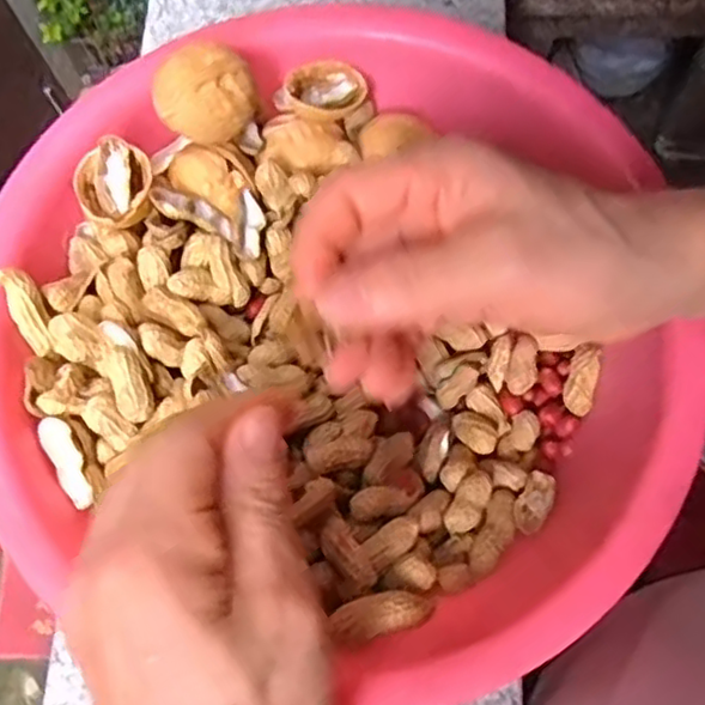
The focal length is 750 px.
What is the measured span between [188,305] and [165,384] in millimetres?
31

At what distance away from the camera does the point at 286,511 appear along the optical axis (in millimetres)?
195

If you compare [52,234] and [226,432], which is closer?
[226,432]

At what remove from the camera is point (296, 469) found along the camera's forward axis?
0.294 metres

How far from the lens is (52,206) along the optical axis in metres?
0.304

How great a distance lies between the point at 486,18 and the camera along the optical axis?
41.5 centimetres

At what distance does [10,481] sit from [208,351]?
0.081 m

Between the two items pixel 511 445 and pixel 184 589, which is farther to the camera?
pixel 511 445

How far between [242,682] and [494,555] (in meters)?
0.138

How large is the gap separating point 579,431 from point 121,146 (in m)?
0.216

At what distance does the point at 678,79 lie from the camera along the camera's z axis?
79.5 cm

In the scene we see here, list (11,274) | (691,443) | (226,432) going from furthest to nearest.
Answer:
(11,274)
(691,443)
(226,432)

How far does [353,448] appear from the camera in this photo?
0.297 meters

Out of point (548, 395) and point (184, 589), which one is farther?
point (548, 395)

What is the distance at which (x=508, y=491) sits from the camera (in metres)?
0.298

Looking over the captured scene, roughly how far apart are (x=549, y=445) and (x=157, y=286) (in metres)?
0.169

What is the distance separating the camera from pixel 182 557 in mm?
171

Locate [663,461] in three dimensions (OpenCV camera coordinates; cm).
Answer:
(10.7, 3.8, 25.5)

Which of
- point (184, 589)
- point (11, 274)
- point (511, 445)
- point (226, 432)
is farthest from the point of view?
point (511, 445)

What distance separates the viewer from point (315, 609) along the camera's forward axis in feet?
0.592

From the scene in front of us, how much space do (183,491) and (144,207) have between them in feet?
0.494

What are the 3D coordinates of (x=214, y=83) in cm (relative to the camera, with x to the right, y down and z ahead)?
(-5.1, -10.0, 28.8)

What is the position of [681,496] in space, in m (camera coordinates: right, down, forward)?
(0.109, 0.048, 0.244)
